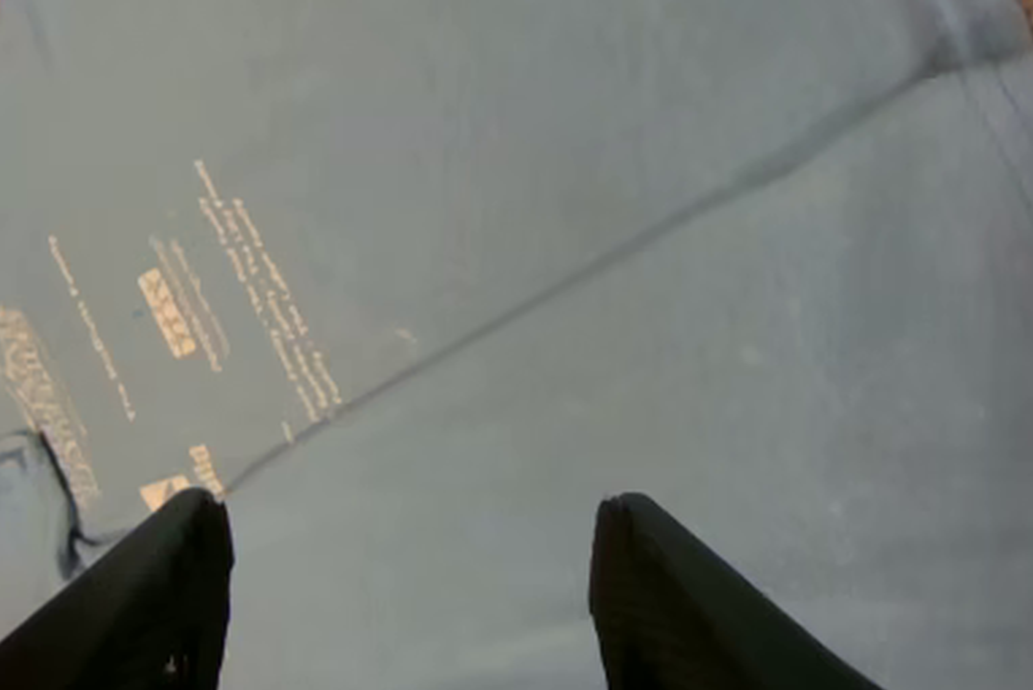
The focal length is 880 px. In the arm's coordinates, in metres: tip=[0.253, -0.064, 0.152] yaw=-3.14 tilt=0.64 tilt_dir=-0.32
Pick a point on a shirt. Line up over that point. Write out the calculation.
Shirt: pixel (580, 139)
Where the gripper would land: (779, 234)
Gap right in the picture ~ -0.057 m
Gap up in the picture ~ 0.019 m
Picture right, in the arm's axes = (cos(yaw), sin(yaw)) = (cos(-3.14), sin(-3.14)) = (-1.000, -0.002)
Picture up, in the arm's axes = (-sin(yaw), cos(yaw)) = (0.002, -1.000)
Move = gap right * picture right + gap up * picture up = -0.057 * (-1.000, -0.002) + 0.019 * (0.002, -1.000) = (0.057, -0.019) m
Goal = tip + move = (0.253, -0.064) + (0.057, -0.019) = (0.310, -0.083) m
Distance to move = sqrt(0.057**2 + (-0.019)**2) = 0.060 m
Lined up before moving (within 0.02 m)? 0.060 >= 0.02, so no
